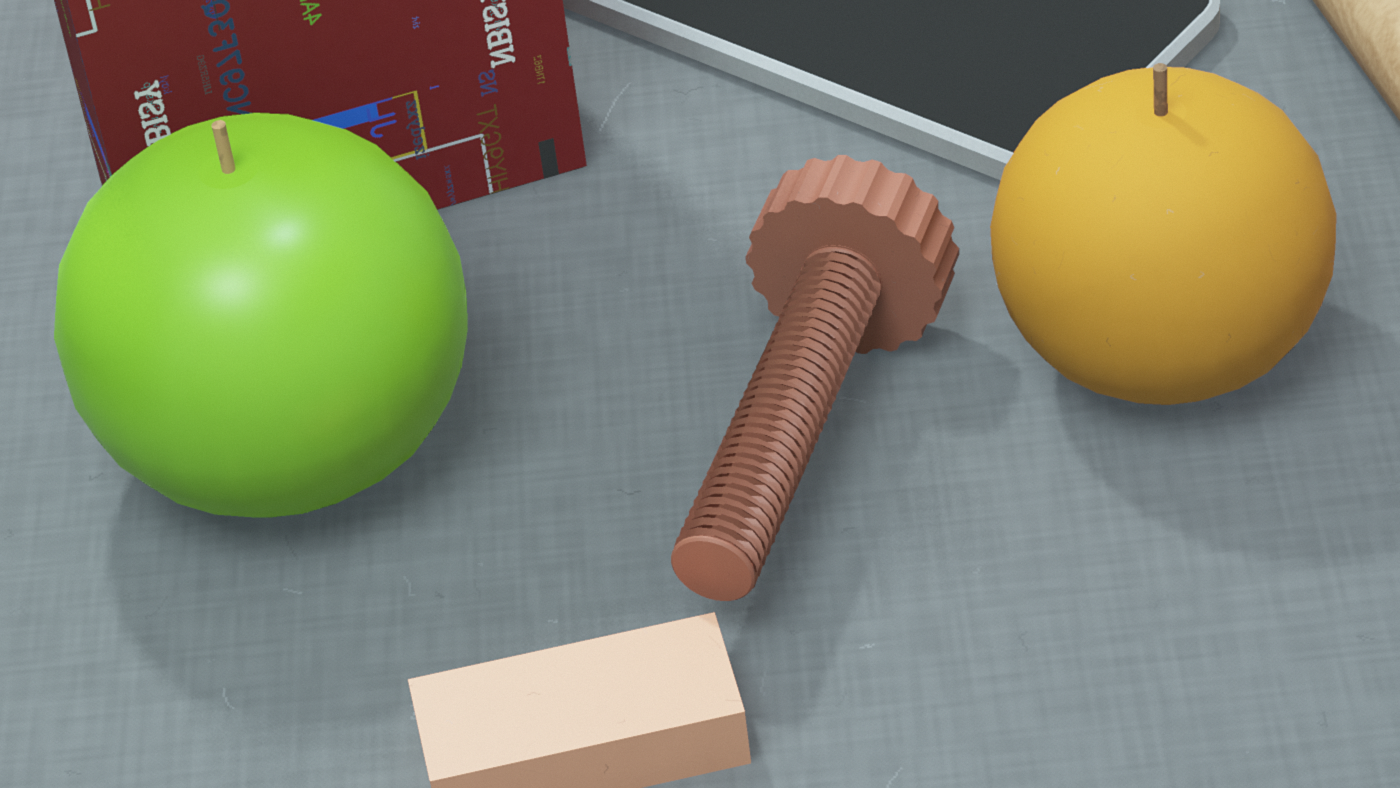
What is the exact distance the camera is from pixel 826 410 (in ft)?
2.269

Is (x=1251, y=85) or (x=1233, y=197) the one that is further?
(x=1251, y=85)

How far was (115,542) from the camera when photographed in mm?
711

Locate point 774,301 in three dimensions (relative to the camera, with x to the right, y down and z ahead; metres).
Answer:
(0.014, -0.018, 0.728)

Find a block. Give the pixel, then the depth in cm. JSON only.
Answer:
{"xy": [587, 713], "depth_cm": 65.0}

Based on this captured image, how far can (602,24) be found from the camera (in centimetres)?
81.5

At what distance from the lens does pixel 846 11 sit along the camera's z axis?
79.7cm

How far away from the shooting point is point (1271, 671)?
66.0cm

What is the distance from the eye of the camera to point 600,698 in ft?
2.141

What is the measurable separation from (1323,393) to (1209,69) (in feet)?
0.329

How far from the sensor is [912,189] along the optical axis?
0.712 metres

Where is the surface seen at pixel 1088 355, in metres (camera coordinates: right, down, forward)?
(0.070, -0.007, 0.687)

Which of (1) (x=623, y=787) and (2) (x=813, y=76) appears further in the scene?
(2) (x=813, y=76)

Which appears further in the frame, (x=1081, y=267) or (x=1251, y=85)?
(x=1251, y=85)

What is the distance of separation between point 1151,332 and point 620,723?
0.119 m

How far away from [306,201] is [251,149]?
1.7cm

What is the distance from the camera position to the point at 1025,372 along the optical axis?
28.44 inches

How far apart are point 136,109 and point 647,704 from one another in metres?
0.168
